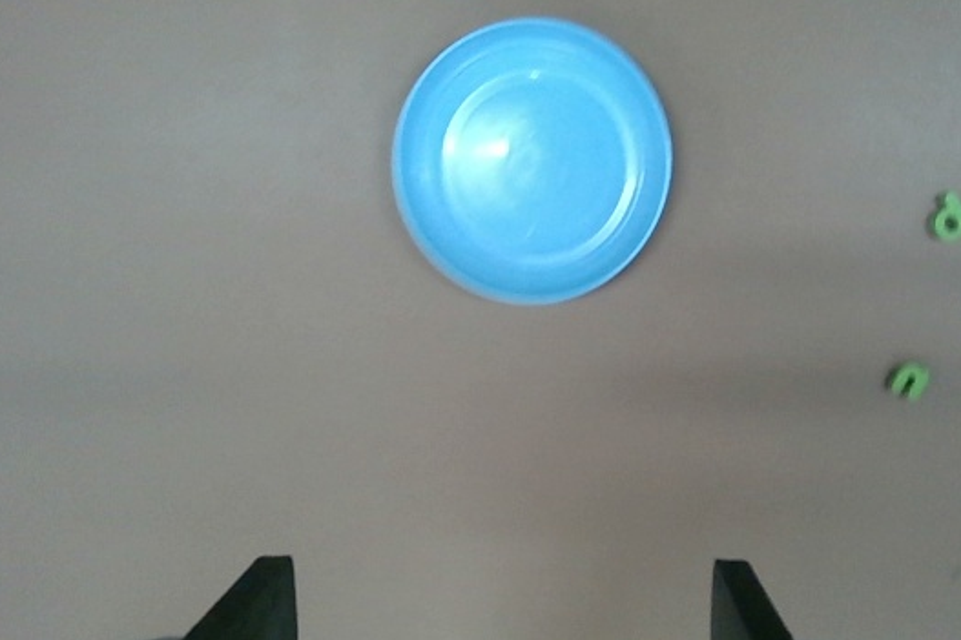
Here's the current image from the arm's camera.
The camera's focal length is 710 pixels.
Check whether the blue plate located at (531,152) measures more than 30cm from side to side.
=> No
